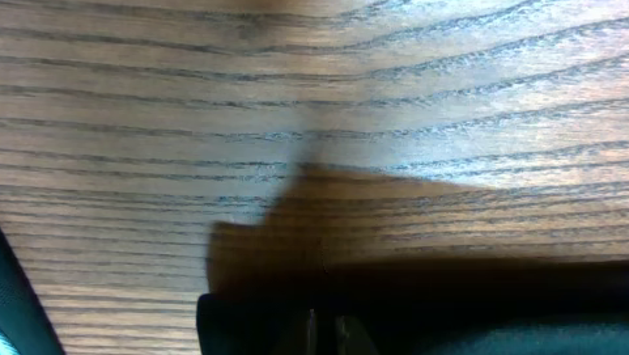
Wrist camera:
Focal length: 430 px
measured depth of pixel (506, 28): 8.8 cm
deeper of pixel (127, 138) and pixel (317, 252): pixel (317, 252)
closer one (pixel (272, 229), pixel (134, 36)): pixel (134, 36)
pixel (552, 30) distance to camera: 8.7 cm
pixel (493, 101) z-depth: 9.7 cm
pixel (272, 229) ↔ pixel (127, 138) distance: 4.5 cm
